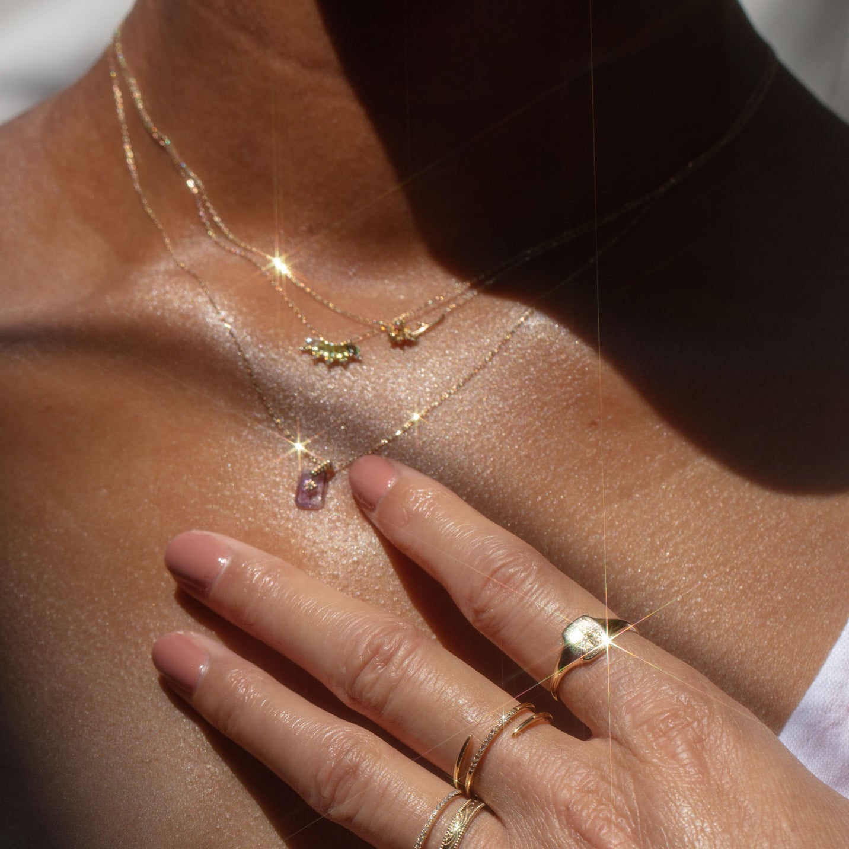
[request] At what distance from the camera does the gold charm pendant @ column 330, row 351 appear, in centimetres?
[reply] Maybe 25.6 cm.
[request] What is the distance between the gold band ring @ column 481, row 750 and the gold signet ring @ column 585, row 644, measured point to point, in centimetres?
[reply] I get 2.5 cm.
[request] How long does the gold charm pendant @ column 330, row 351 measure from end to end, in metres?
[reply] I make the gold charm pendant @ column 330, row 351 about 0.013 m.
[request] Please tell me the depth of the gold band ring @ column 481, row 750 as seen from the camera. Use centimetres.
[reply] 20.5 cm, roughly.
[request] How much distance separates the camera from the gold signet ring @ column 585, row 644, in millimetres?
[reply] 208 mm, roughly.
